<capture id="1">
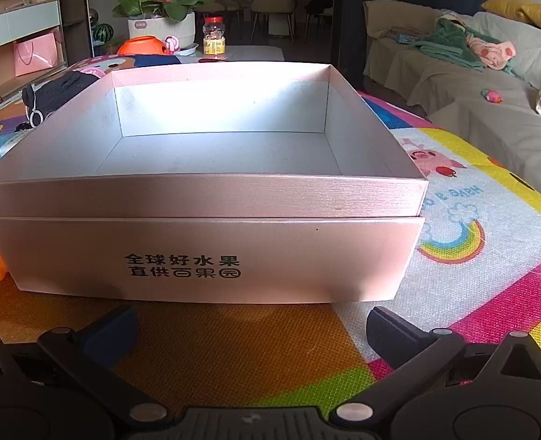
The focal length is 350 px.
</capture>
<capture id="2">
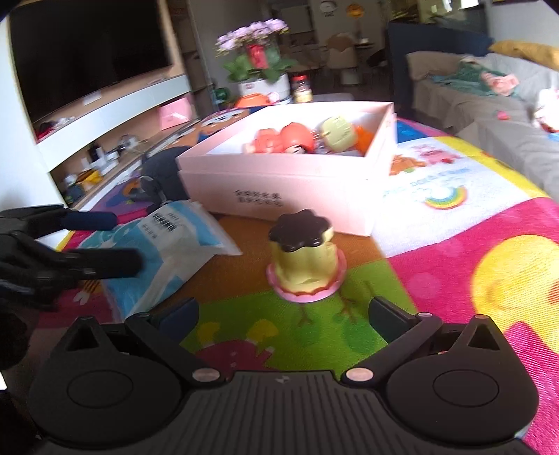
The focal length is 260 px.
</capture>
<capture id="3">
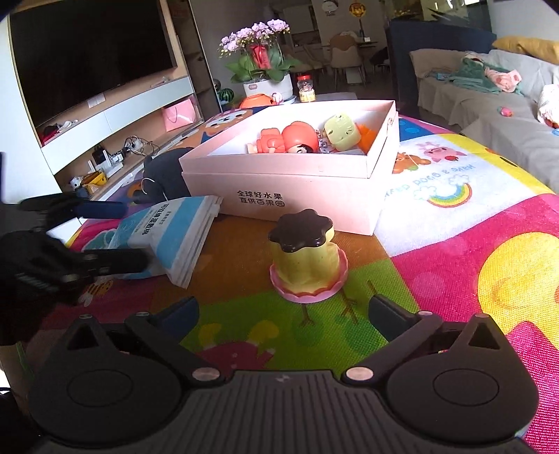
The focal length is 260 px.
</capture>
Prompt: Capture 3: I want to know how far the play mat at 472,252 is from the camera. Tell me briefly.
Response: 6.3 inches or so.

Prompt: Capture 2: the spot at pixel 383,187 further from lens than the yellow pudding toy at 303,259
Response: yes

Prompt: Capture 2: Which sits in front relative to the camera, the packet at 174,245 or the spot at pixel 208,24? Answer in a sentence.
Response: The packet at 174,245 is closer to the camera.

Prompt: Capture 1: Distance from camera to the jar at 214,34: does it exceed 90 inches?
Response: no

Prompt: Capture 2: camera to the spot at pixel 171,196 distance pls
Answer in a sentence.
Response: I'd estimate 11.0 inches.

